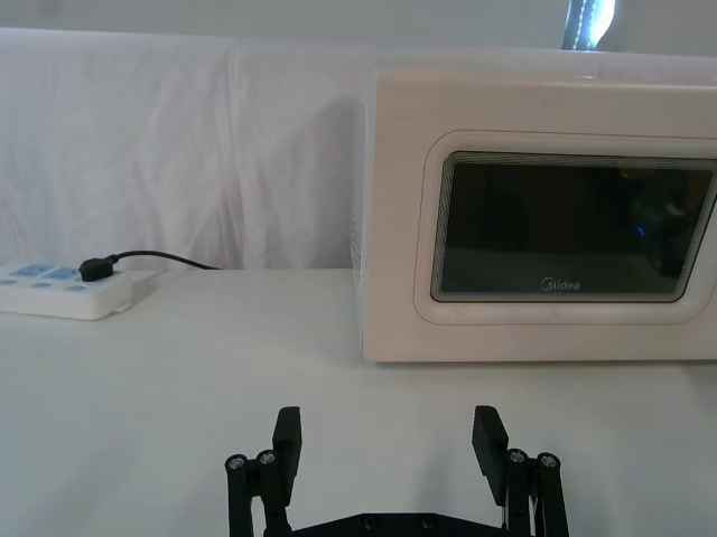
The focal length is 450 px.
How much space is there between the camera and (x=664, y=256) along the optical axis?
38.0 cm

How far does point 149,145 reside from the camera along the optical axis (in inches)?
24.50

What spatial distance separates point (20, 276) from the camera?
521 millimetres

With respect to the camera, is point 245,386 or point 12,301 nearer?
point 245,386

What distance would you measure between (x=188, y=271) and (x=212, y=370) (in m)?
0.260

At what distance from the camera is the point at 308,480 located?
11.30 inches

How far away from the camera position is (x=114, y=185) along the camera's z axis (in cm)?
63.8

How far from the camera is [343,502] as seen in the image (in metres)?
0.271

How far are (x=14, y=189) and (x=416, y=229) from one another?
0.616 m

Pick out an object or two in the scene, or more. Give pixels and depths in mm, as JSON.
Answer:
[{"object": "power strip", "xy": [62, 292], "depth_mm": 482}]

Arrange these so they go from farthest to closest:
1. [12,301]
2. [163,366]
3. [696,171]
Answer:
[12,301] → [163,366] → [696,171]

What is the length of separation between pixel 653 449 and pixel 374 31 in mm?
742

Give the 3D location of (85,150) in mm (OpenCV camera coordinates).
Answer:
(-388, -166, 617)

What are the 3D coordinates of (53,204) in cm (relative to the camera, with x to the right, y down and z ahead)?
(-45.1, -9.4, 64.1)

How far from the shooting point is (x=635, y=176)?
347 millimetres

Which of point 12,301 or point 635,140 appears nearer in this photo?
point 635,140

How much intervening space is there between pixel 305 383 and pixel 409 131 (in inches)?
8.88

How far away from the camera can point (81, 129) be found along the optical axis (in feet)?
1.989
